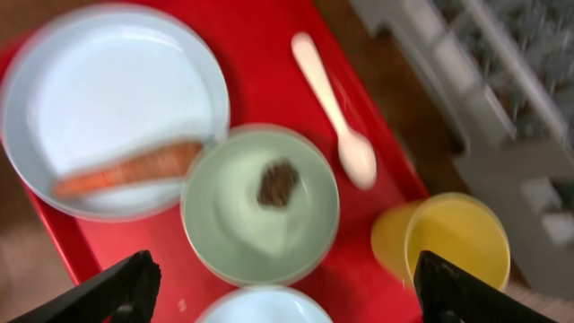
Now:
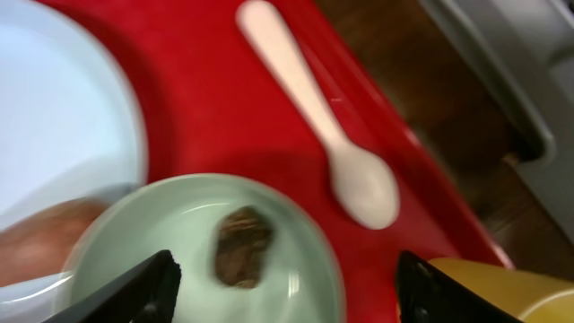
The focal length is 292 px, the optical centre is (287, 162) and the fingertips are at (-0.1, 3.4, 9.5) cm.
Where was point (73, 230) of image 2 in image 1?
[186, 151]
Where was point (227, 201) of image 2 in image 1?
[272, 152]
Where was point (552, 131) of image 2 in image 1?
[469, 136]
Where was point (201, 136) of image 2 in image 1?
[258, 113]
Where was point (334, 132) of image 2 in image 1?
[342, 122]
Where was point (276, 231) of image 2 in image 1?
[299, 177]
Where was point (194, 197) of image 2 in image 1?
[254, 146]
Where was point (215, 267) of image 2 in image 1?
[260, 195]
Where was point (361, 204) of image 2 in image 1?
[355, 170]
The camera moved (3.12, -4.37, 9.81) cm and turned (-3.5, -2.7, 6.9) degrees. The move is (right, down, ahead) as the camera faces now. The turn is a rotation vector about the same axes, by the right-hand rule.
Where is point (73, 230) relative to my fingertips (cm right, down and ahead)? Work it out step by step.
In image 1: (186, 151)
Lens distortion: small
With the camera's turn undone = (186, 151) rotated by (3.5, 2.7, -6.9) degrees = (199, 145)
Shift in x = 199 - 73 = 126 px
Pixels from centre = 199 - 287 = -88 px
Depth = (focal length * move right - pixels from centre * move ahead) / shift = (292 * 3.12 - (-88) * 9.81) / 126 = (911.04 - (-863.28)) / 126 = 1774.32 / 126 = 14.1 cm
Right of the camera = (x - centre x) * depth / focal length = (73 - 287) * 14.1 / 292 = -10.3 cm
Down from the camera = (y - centre y) * depth / focal length = (230 - 162) * 14.1 / 292 = 3.3 cm
Offset = (right, down, depth) - fingertips = (-10.3, 3.3, 14.1) - (-0.1, 3.4, 9.5) = (-10.2, -0.1, 4.6) cm
Between the fingers? no
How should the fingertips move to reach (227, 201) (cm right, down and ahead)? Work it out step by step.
In image 1: (272, 152)
Lens distortion: small
With the camera's turn undone = (272, 152) rotated by (3.5, 2.7, -6.9) degrees = (284, 135)
Shift in y = 135 - 201 = -66 px
Pixels from centre = 135 - 162 = -27 px
Depth = (focal length * move down - pixels from centre * move ahead) / shift = (292 * (-4.37) - (-27) * 9.81) / (-66) = (-1276.04 - (-264.87)) / (-66) = -1011.17 / (-66) = 15.3 cm
Right of the camera = (x - centre x) * depth / focal length = (227 - 287) * 15.3 / 292 = -3.1 cm
Down from the camera = (y - centre y) * depth / focal length = (201 - 162) * 15.3 / 292 = 2.0 cm
Offset = (right, down, depth) - fingertips = (-3.1, 2.0, 15.3) - (-0.1, 3.4, 9.5) = (-3.0, -1.4, 5.8) cm
Between the fingers? no
